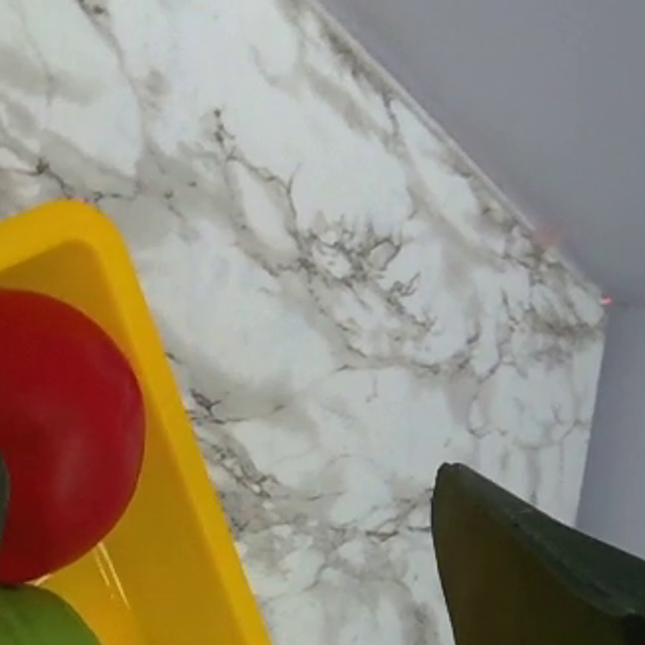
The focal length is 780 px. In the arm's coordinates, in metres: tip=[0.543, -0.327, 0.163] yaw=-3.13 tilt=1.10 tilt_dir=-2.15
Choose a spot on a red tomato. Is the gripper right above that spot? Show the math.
Red tomato: pixel (8, 370)
Where the gripper would land: (40, 456)
Offset right in the image ≈ -0.004 m
Offset up in the image ≈ 0.020 m
Image right, in the arm's axes = (cos(yaw), sin(yaw)) = (cos(-3.13), sin(-3.13)) = (-1.000, -0.012)
Image up, in the arm's axes = (-sin(yaw), cos(yaw)) = (0.012, -1.000)
Move = offset right * image right + offset up * image up = -0.004 * (-1.000, -0.012) + 0.020 * (0.012, -1.000) = (0.004, -0.020) m
Goal = tip + move = (0.543, -0.327) + (0.004, -0.020) = (0.547, -0.347) m
Length of the move = sqrt(0.004^2 + (-0.020)^2) = 0.02040 m
Lined up (within 0.02 m)? 0.02040 >= 0.02, so no
